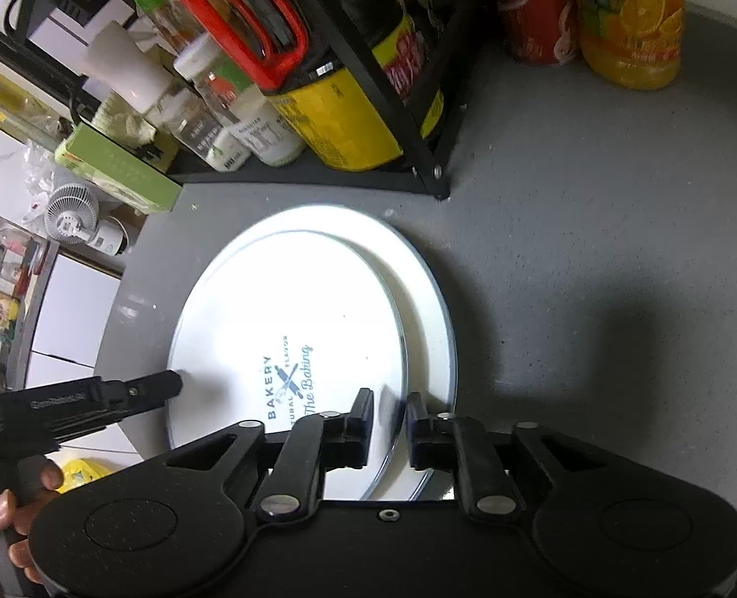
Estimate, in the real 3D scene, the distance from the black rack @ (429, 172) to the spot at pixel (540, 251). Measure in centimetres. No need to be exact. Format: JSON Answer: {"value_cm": 8}
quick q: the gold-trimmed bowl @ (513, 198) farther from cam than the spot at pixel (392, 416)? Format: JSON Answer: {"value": null}
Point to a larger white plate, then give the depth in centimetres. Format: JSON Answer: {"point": [429, 301], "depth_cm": 15}
